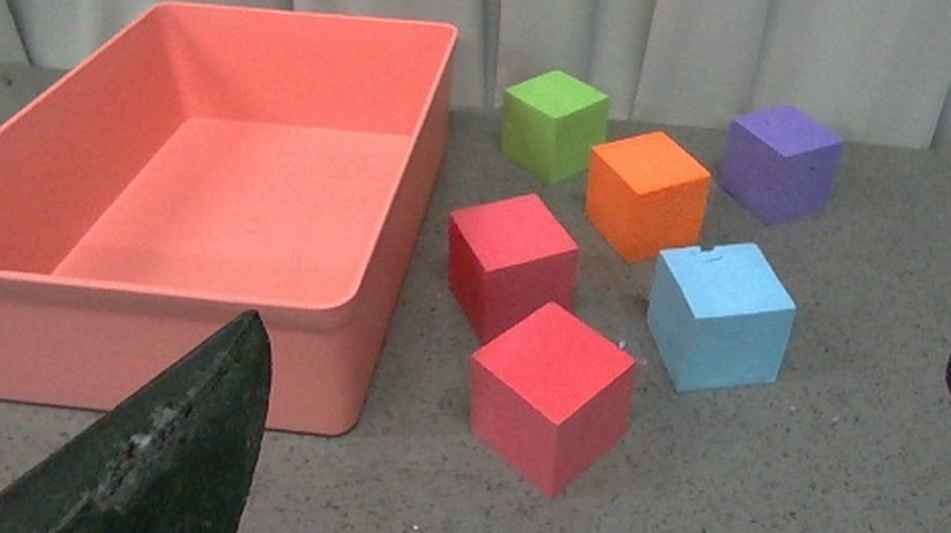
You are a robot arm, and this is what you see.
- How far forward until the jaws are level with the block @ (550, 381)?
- about 21.5cm
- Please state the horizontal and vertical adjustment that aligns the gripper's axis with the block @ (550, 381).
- 0.1cm right, 20.6cm down
